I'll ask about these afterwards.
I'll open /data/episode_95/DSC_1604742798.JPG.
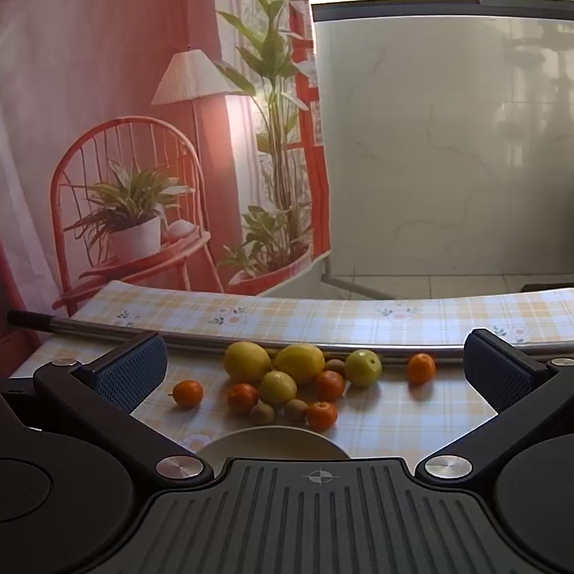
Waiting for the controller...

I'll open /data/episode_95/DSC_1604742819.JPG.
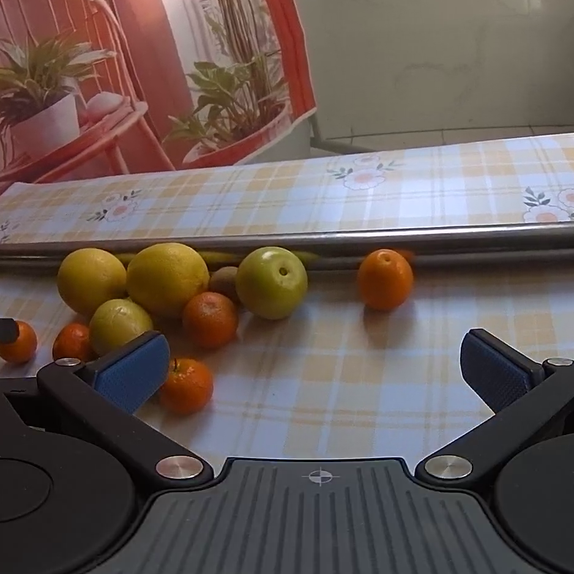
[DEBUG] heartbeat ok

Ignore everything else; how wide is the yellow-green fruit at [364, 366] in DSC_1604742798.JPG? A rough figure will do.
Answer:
I'd put it at 5 cm.
